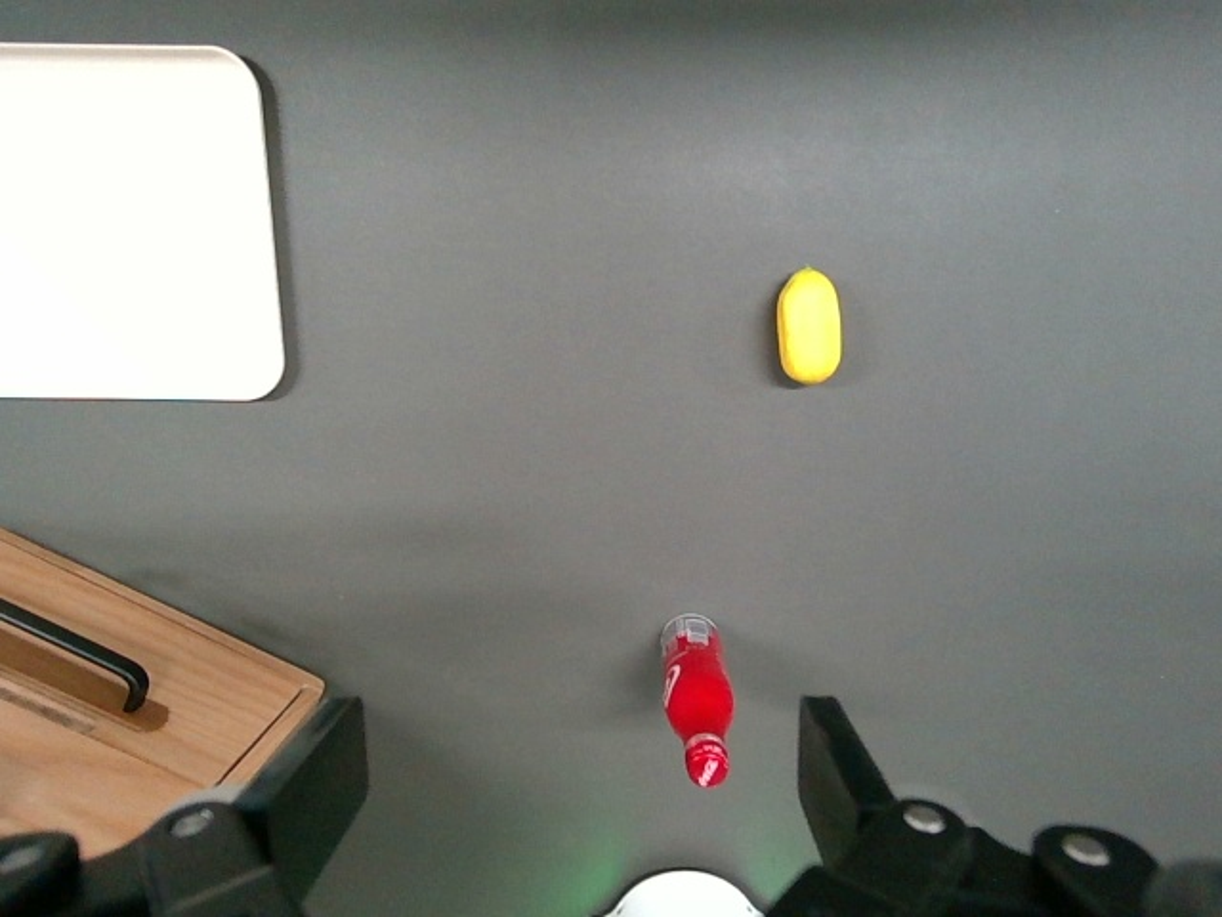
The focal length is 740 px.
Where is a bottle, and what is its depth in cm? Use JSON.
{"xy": [699, 694], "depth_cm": 51.8}
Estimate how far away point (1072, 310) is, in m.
0.592
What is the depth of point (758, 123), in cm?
56.0
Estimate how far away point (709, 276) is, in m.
0.585
